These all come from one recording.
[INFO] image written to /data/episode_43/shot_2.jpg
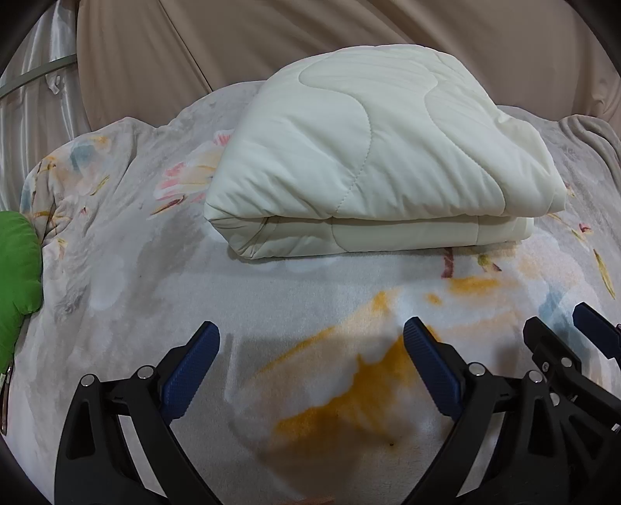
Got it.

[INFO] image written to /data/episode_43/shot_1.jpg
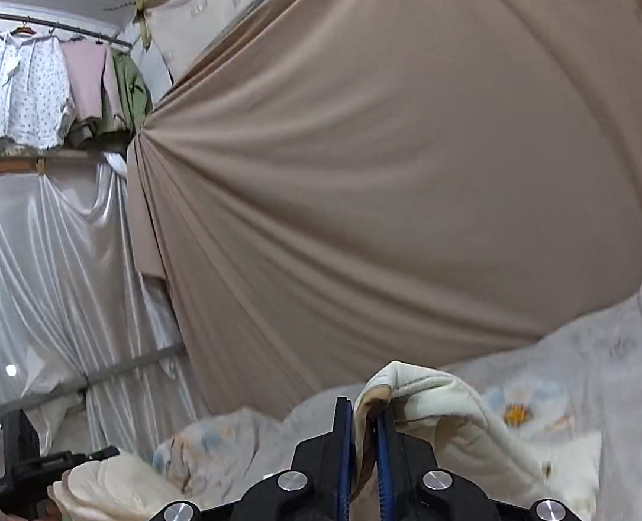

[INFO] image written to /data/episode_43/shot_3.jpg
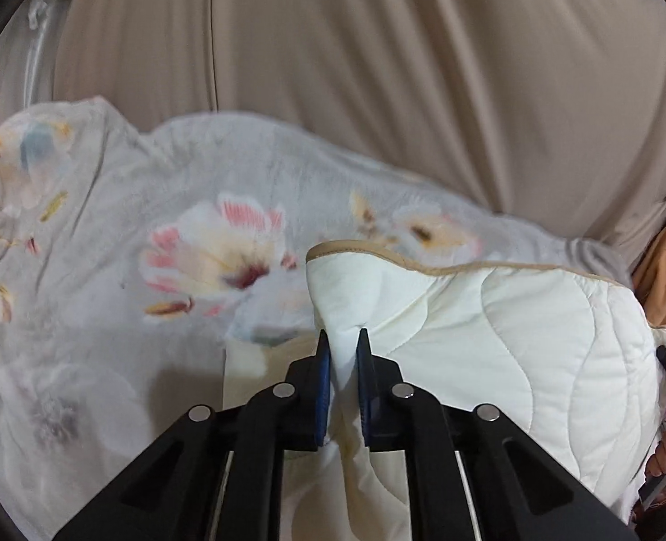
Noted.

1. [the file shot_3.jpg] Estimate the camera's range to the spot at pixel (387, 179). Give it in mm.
Roughly 490mm
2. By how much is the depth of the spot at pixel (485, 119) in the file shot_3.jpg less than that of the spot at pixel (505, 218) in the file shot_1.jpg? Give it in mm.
294mm
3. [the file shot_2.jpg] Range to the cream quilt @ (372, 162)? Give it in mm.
Roughly 111mm
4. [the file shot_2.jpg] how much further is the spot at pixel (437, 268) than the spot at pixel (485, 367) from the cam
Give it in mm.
Roughly 85mm
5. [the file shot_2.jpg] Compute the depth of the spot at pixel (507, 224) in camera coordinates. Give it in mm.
Roughly 125mm
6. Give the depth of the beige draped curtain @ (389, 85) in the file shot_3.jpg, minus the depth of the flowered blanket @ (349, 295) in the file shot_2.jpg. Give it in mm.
217mm
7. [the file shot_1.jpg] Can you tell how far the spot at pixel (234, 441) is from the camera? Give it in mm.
Roughly 986mm
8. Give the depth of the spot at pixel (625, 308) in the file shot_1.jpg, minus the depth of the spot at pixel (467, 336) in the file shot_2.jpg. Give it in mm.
436mm
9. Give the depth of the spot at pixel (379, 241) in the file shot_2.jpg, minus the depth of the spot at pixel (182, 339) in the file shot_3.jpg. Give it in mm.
-80mm
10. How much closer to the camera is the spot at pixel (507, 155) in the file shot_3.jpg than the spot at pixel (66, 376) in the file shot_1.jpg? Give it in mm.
414mm
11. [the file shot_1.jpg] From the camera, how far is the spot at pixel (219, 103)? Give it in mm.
Roughly 927mm
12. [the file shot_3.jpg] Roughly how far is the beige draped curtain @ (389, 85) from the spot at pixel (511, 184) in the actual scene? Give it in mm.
Roughly 335mm
